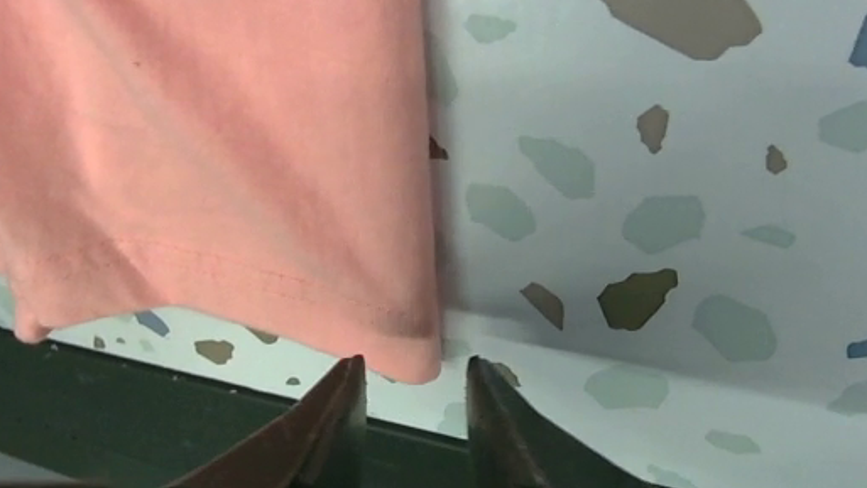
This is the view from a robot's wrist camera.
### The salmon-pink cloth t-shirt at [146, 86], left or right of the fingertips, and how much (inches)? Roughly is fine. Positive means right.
-2

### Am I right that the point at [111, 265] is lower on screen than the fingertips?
no

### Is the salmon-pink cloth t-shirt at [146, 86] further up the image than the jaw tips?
yes

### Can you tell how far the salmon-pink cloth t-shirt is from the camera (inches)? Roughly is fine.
5

